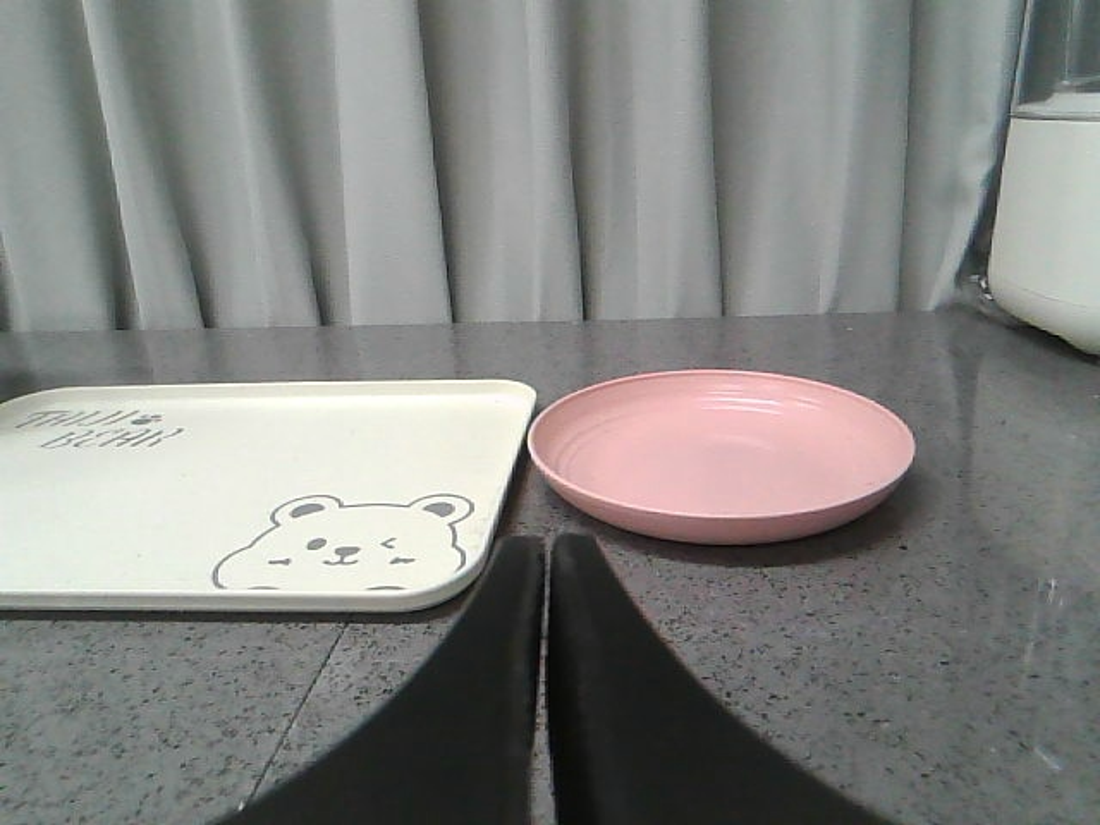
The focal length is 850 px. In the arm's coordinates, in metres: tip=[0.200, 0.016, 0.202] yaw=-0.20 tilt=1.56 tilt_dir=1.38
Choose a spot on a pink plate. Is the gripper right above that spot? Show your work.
Pink plate: at (705, 456)
Going straight down, the gripper lands: below the picture
Gap right in the picture ≈ 0.081 m
Gap up in the picture ≈ 0.330 m
Picture right, in the arm's axes = (cos(yaw), sin(yaw)) = (cos(-0.20), sin(-0.20)) = (0.980, -0.199)
Picture up, in the arm's axes = (-sin(yaw), cos(yaw)) = (0.199, 0.980)
Move = gap right * picture right + gap up * picture up = 0.081 * (0.980, -0.199) + 0.330 * (0.199, 0.980) = (0.145, 0.307) m
Target = tip + move = (0.200, 0.016) + (0.145, 0.307) = (0.345, 0.323) m
Distance to move = sqrt(0.145^2 + 0.307^2) = 0.340 m
Lined up (within 0.02 m)? 0.340 >= 0.02, so no
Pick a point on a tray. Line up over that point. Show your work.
Tray: at (184, 497)
Going straight down, the gripper lands: below the picture
Gap right in the picture ≈ -0.208 m
Gap up in the picture ≈ 0.314 m
Picture right, in the arm's axes = (cos(yaw), sin(yaw)) = (cos(-0.20), sin(-0.20)) = (0.980, -0.199)
Picture up, in the arm's axes = (-sin(yaw), cos(yaw)) = (0.199, 0.980)
Move = gap right * picture right + gap up * picture up = -0.208 * (0.980, -0.199) + 0.314 * (0.199, 0.980) = (-0.141, 0.349) m
Target = tip + move = (0.200, 0.016) + (-0.141, 0.349) = (0.059, 0.365) m
Distance to move = sqrt((-0.141)^2 + 0.349^2) = 0.376 m
Lined up to begin with (within 0.02 m)? 0.376 >= 0.02, so no
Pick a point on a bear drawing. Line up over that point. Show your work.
Bear drawing: at (322, 542)
Going straight down, the gripper lands: below the picture
Gap right in the picture ≈ -0.117 m
Gap up in the picture ≈ 0.256 m
Picture right, in the arm's axes = (cos(yaw), sin(yaw)) = (cos(-0.20), sin(-0.20)) = (0.980, -0.199)
Picture up, in the arm's axes = (-sin(yaw), cos(yaw)) = (0.199, 0.980)
Move = gap right * picture right + gap up * picture up = -0.117 * (0.980, -0.199) + 0.256 * (0.199, 0.980) = (-0.064, 0.274) m
Target = tip + move = (0.200, 0.016) + (-0.064, 0.274) = (0.136, 0.290) m
Distance to move = sqrt((-0.064)^2 + 0.274^2) = 0.281 m
Lined up to begin with (within 0.02 m)? 0.281 >= 0.02, so no
